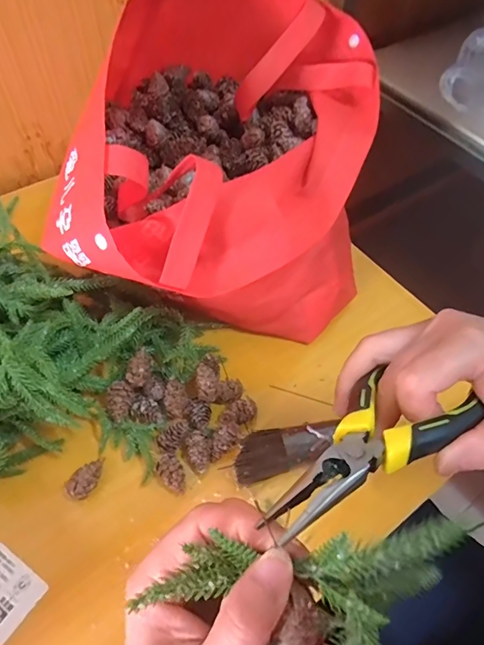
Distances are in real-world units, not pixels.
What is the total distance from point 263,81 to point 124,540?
45.8 cm

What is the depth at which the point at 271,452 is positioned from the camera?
387mm

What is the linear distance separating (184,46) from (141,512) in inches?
19.11

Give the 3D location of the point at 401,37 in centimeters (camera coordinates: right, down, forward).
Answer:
(25.4, -45.1, 74.7)

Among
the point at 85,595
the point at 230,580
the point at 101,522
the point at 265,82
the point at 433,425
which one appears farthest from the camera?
the point at 265,82

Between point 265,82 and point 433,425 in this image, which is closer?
point 433,425

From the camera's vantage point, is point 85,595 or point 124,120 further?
point 124,120

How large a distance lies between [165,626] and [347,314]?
0.398 m

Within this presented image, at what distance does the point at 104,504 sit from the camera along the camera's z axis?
38.2 cm

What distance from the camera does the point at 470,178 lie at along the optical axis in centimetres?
66.6

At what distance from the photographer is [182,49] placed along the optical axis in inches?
20.52

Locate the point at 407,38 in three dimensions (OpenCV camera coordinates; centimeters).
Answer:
(26.2, -44.7, 74.0)

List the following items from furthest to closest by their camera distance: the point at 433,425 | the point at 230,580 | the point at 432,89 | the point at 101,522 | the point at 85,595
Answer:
the point at 432,89
the point at 101,522
the point at 85,595
the point at 433,425
the point at 230,580

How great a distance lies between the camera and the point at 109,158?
34.1 cm

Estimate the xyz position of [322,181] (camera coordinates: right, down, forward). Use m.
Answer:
(0.074, -0.127, 0.419)

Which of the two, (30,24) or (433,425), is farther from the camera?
(30,24)

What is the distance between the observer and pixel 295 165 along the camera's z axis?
437 millimetres

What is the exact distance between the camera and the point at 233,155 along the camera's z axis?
1.639 ft

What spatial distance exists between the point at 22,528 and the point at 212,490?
0.159 meters

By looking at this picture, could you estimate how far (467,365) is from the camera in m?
0.211

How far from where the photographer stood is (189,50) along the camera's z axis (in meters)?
0.530

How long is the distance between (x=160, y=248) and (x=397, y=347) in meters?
0.215

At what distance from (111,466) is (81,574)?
3.44 inches
